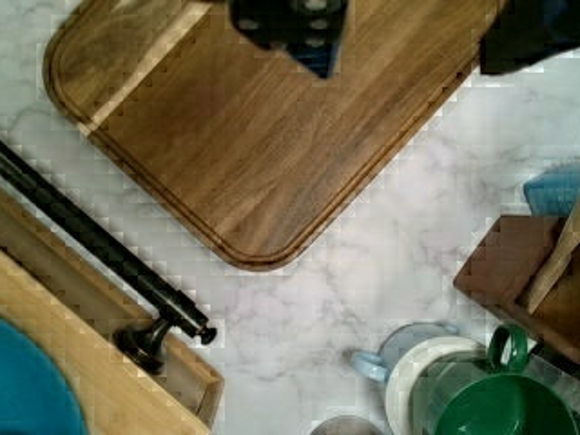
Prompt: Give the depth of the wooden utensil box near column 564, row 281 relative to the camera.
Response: roughly 0.518 m

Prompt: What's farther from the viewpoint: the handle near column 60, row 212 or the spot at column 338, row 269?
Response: the spot at column 338, row 269

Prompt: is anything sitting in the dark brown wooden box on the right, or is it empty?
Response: It's not empty, a wooden utensil is resting in it.

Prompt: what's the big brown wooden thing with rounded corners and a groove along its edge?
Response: It's a wooden cutting board.

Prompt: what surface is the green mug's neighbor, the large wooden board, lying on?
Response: a white marbled countertop

